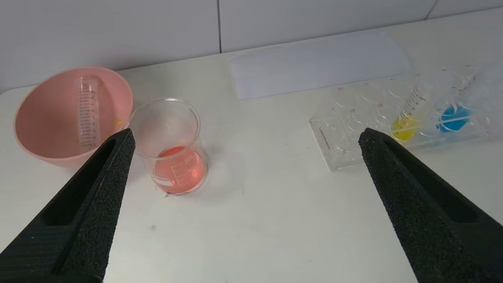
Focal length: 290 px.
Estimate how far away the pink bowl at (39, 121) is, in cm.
36.3
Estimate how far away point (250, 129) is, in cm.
42.9
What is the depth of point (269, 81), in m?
0.47
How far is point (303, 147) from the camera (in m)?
0.41
